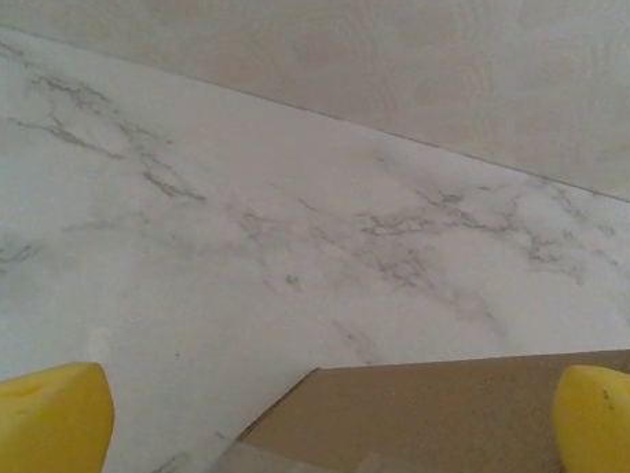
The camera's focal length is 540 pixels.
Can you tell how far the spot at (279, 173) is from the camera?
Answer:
About 10.5 in.
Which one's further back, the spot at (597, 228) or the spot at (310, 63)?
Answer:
The spot at (597, 228).
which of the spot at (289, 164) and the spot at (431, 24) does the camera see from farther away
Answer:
The spot at (289, 164).
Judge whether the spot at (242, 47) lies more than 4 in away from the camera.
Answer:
Yes.
